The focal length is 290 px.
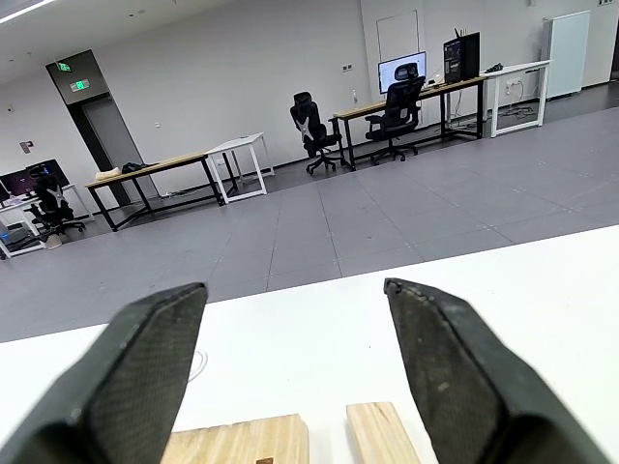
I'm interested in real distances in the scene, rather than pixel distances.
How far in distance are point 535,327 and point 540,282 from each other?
0.069 m

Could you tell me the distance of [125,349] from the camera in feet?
0.194

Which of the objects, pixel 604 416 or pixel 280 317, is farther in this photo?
pixel 280 317

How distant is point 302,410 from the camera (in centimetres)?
25.7

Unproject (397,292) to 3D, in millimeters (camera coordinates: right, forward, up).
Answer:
(29, 90, -10)

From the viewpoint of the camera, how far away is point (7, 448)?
0.142 feet

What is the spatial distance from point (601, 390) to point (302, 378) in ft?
0.764

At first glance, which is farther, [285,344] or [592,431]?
[285,344]

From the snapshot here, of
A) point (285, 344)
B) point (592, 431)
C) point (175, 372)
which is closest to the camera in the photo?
point (175, 372)

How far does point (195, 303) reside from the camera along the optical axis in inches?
3.59

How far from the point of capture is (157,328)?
69mm

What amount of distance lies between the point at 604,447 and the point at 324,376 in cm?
20.0

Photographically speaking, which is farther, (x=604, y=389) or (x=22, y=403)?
(x=22, y=403)

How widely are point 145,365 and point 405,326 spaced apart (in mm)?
68

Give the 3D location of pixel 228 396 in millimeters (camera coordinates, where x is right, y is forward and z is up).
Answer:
(-74, 289, -136)

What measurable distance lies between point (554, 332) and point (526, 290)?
0.193 feet

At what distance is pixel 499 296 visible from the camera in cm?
31.1

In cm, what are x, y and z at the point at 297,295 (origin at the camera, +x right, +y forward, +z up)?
(-0.9, 40.0, -5.0)

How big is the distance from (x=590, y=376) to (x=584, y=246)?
19.0 cm

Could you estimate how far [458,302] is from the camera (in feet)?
0.235

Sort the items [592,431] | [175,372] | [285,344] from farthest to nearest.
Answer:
[285,344] > [592,431] > [175,372]

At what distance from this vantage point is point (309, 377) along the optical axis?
0.285 meters

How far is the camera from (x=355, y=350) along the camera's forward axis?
298 mm
